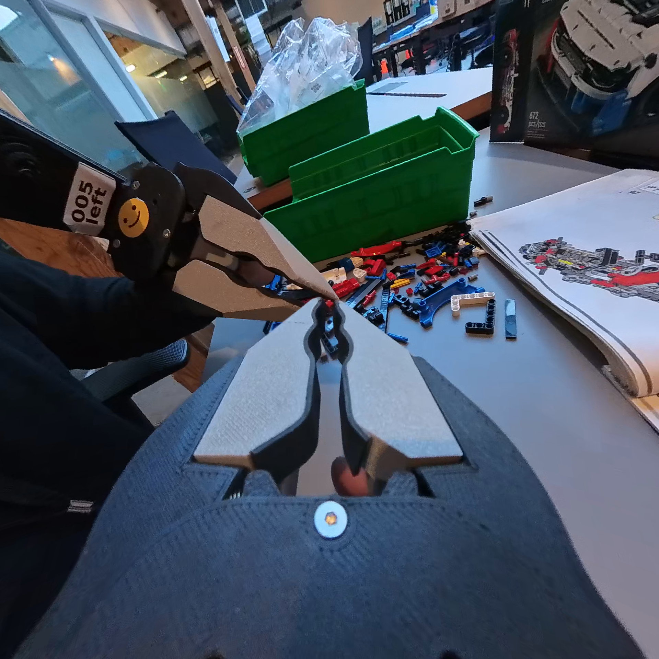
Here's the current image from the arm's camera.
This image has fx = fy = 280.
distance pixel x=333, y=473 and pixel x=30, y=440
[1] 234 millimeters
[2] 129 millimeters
1
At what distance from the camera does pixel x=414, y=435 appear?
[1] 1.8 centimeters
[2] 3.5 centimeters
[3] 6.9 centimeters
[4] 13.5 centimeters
3
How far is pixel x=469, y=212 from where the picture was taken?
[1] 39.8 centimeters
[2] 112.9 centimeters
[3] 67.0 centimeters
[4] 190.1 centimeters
1
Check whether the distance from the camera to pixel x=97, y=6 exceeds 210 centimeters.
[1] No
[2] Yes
2
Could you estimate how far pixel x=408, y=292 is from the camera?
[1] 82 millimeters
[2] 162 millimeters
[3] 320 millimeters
3
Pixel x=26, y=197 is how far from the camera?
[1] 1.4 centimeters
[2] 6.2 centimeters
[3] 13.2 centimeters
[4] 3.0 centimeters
3
